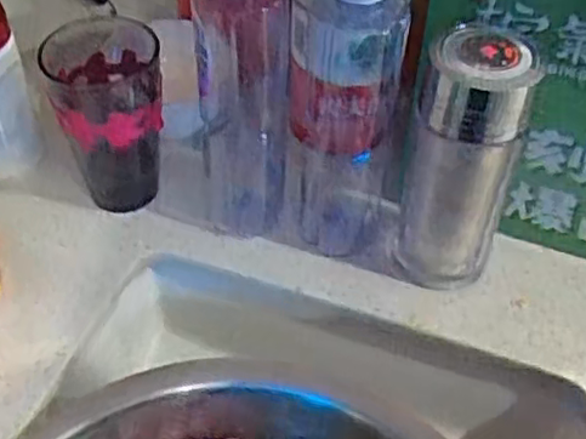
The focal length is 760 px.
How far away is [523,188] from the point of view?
0.574m

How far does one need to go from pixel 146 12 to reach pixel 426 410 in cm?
57.4

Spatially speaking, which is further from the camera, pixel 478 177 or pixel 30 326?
pixel 30 326

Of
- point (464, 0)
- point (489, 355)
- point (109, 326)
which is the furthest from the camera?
point (109, 326)

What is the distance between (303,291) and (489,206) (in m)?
0.149

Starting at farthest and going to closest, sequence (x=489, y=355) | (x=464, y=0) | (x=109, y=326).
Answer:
(x=109, y=326) → (x=489, y=355) → (x=464, y=0)

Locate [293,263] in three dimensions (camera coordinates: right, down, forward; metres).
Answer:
(0.000, 0.034, 0.584)

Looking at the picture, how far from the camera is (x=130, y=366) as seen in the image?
1.974 feet

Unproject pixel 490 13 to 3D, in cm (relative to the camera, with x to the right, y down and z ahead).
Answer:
(12.3, -12.8, 47.8)

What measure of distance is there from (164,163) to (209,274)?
0.113 metres

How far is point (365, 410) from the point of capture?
50.9 centimetres

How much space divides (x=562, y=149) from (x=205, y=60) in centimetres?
25.3

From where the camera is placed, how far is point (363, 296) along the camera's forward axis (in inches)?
22.40

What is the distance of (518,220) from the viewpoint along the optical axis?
59.8 centimetres

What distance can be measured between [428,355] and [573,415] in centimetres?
10.2

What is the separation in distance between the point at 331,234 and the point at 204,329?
0.132 m

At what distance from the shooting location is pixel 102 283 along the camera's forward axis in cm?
57.3

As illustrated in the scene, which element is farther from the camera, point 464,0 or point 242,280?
point 242,280

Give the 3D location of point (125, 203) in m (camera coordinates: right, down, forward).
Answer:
(-0.136, -0.013, 0.615)

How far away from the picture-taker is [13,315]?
0.551m

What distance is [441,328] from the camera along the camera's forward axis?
1.804ft

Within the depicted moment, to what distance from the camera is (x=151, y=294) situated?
0.617 meters

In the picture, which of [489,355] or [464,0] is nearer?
[464,0]
